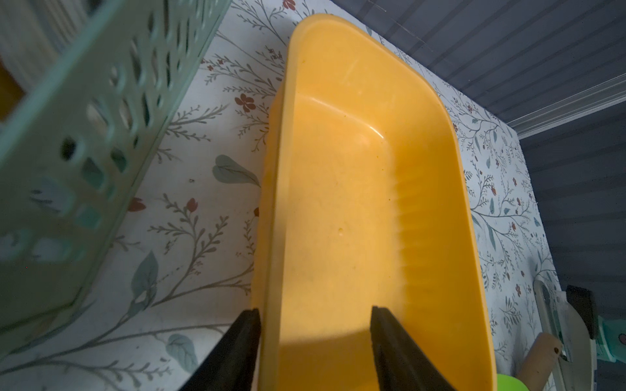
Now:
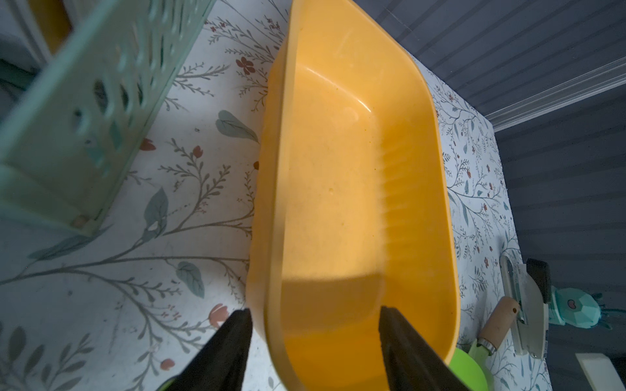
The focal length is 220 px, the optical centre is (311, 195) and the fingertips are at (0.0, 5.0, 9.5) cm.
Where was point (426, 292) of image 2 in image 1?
[455, 346]
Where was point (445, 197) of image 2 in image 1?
[470, 224]
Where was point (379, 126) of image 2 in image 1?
[393, 152]
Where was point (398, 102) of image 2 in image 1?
[414, 127]
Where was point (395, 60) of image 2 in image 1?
[408, 84]
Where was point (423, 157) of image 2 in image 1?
[443, 186]
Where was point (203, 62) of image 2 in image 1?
[199, 105]
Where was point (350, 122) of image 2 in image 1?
[360, 150]
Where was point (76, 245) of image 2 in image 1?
[53, 330]
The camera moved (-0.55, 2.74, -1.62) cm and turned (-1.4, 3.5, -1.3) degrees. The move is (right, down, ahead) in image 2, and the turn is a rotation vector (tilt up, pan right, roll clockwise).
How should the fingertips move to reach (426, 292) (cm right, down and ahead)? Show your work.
In image 1: (455, 346)
Lens distortion: small
Corrected for the turn = (455, 346) rotated by (1.4, -3.5, 1.3) degrees = (431, 336)
Disparity in y = 336 - 292 = 44 px
Pixels from centre = 336 - 195 = 141 px
Depth = (focal length * move down - pixels from centre * move ahead) / disparity = (220 * 2.74 - 141 * (-1.62)) / 44 = (602.8 - (-228.42)) / 44 = 831.22 / 44 = 18.9 cm
Right of the camera: about 9.9 cm
Down from the camera: about 7.9 cm
Offset = (right, down, depth) - fingertips = (9.9, 7.9, 18.9) - (0.0, 5.0, 9.5) = (9.9, 2.9, 9.4) cm
Between the fingers? no
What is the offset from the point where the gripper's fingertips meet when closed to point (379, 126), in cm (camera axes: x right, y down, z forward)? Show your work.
In image 1: (393, 152)
Lens distortion: small, but non-square pixels can throw off triangulation
Depth: about 25.4 cm
Right of the camera: about 7.9 cm
Down from the camera: about -7.4 cm
Offset = (right, down, depth) - fingertips = (7.9, -7.4, 25.4) - (0.0, 5.0, 9.5) = (7.9, -12.4, 15.9) cm
Between the fingers? no
